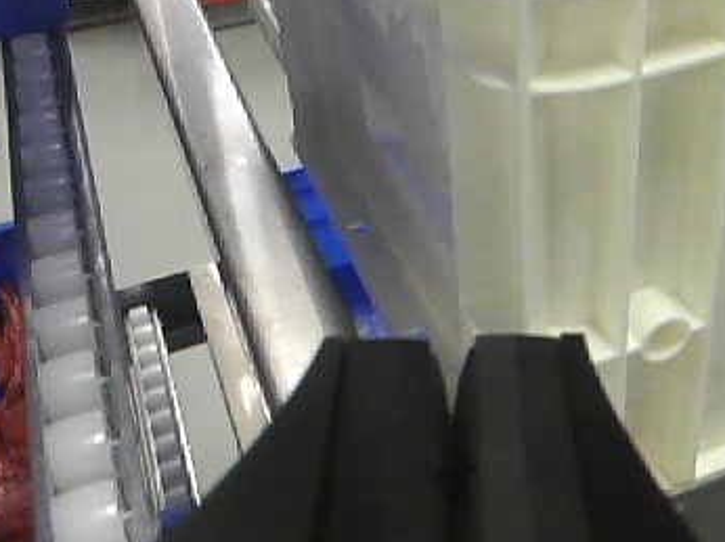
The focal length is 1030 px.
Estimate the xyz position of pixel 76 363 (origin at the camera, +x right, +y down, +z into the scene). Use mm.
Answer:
(-117, 37, 451)

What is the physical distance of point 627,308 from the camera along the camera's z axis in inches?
10.90

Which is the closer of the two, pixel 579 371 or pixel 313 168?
pixel 579 371

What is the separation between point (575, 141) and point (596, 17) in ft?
0.11

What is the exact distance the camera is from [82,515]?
0.39m

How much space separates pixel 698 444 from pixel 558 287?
0.10 m

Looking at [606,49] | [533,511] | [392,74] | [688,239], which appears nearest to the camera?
[533,511]

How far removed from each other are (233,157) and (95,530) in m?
0.19

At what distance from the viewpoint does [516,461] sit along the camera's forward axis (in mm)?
92

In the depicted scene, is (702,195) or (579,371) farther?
(702,195)

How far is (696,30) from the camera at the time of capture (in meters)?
0.23

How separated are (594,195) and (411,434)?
0.559 feet

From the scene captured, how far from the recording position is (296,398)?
104 mm

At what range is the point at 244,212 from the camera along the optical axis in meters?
0.47

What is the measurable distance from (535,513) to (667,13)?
17.2cm

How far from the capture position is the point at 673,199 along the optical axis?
0.27 m

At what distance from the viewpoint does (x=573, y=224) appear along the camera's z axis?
0.26 m

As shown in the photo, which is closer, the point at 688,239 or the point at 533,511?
the point at 533,511

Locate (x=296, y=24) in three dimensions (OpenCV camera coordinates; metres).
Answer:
(-0.030, -0.111, 0.466)

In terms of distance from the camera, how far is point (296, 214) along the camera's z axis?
470 mm

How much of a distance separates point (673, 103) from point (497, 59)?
47 mm

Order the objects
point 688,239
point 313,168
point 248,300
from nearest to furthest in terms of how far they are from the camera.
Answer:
point 688,239 → point 248,300 → point 313,168

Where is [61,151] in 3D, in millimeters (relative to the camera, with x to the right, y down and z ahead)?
(-168, -68, 599)
